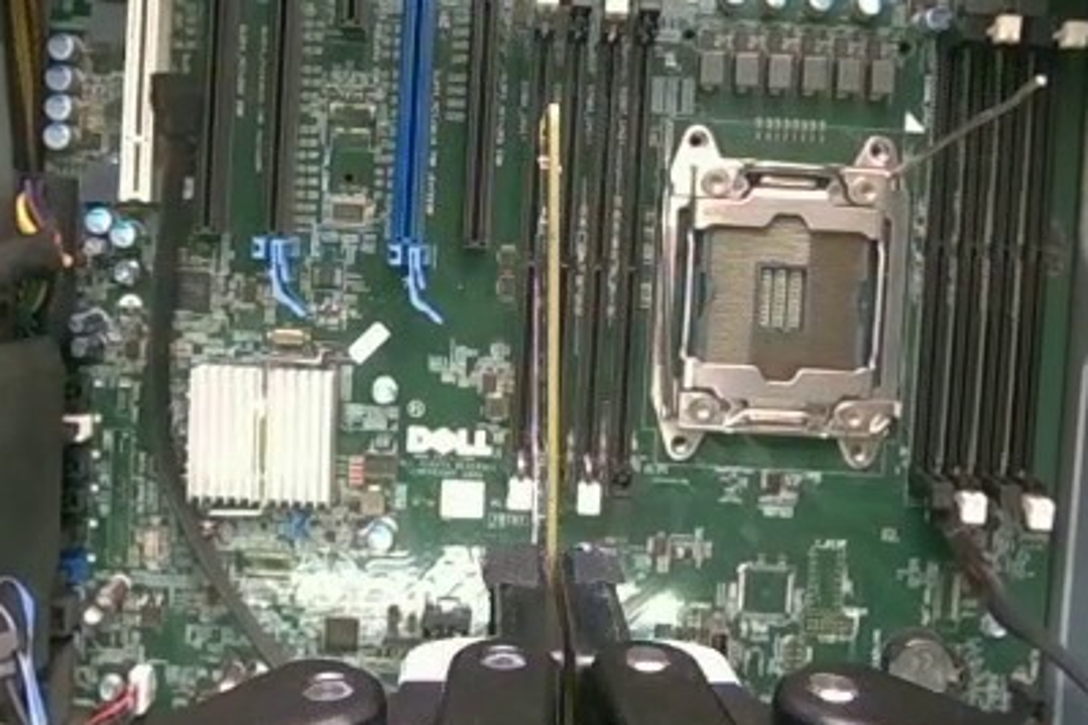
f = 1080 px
From this photo, how wide is the heatsink at pixel 263,423? ~4.5 cm
How far is the heatsink at pixel 263,423 from me, looking through this camera? ~33.1 cm
